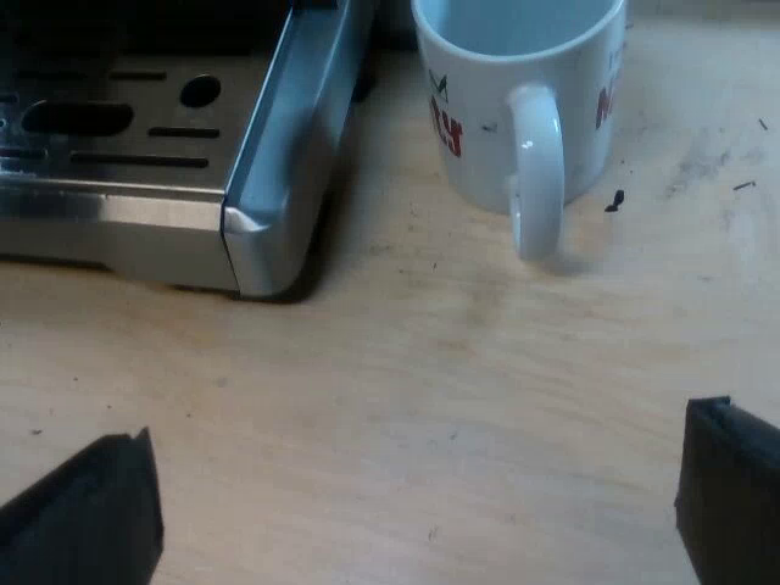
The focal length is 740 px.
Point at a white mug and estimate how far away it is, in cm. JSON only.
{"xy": [524, 72], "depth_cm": 27.0}
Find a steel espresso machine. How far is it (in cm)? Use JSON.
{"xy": [172, 128], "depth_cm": 33.2}
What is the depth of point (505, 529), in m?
0.283
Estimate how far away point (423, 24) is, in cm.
28.1
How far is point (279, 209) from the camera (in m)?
0.311
